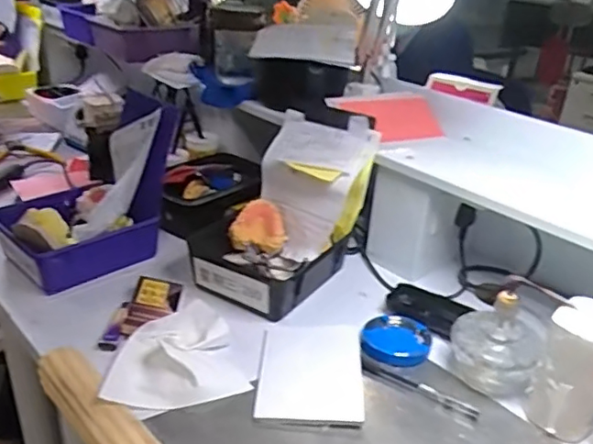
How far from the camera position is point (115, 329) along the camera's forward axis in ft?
2.100

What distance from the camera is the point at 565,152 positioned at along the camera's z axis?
723mm

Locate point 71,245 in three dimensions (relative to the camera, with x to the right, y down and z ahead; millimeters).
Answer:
(-268, 28, 699)

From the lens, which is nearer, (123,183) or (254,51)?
(123,183)

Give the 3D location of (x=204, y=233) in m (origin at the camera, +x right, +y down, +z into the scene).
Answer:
(-0.118, 0.015, 0.752)

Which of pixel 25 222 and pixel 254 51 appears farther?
pixel 254 51

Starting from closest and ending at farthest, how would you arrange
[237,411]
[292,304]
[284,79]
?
[237,411] < [292,304] < [284,79]

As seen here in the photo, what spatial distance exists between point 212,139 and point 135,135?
234 mm

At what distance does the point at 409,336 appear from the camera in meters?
0.667

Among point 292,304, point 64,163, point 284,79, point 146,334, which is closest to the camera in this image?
point 146,334

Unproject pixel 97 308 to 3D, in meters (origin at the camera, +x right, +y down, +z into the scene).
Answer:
(-0.235, 0.103, 0.690)

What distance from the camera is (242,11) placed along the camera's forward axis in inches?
37.00

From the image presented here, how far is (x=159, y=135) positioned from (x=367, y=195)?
0.942 ft

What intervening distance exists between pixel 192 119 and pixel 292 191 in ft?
1.043

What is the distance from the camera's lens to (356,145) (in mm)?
754

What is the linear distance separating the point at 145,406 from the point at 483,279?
0.476 m

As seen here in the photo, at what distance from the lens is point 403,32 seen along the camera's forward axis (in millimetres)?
1610

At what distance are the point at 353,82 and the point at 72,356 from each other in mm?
541

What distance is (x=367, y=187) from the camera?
2.547ft

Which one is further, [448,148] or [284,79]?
[284,79]

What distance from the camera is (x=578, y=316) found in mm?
523

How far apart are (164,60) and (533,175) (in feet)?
2.241

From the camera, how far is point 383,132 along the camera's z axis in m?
0.760
